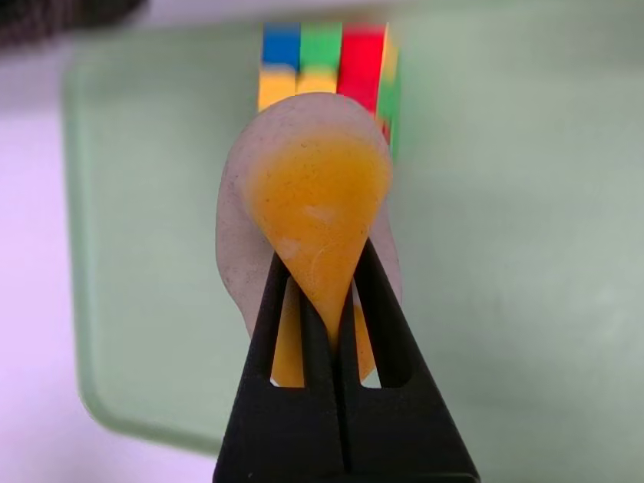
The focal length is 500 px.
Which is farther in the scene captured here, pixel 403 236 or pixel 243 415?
pixel 403 236

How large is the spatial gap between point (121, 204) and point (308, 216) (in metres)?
0.266

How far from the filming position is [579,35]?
240 mm

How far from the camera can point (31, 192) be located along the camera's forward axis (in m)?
0.354

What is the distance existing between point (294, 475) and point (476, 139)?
225mm

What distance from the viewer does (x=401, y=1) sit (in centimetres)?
25.8

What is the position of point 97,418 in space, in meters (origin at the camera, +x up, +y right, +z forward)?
(-0.128, -0.162, 0.343)

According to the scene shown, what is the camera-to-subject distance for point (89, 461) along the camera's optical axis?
36.3 centimetres

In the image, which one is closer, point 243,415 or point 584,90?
point 243,415

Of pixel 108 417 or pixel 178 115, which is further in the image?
pixel 108 417

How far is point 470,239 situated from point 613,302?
0.230 feet

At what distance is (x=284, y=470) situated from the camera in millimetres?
64

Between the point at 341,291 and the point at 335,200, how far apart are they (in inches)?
0.72

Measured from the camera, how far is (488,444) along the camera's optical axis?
27.1 cm

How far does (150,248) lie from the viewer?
12.75 inches

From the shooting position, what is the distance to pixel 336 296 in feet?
0.308

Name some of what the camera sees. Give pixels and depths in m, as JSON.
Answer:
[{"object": "pale bun", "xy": [308, 204], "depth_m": 0.098}]

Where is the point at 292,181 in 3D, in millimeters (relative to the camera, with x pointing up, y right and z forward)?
(12, -6, 100)
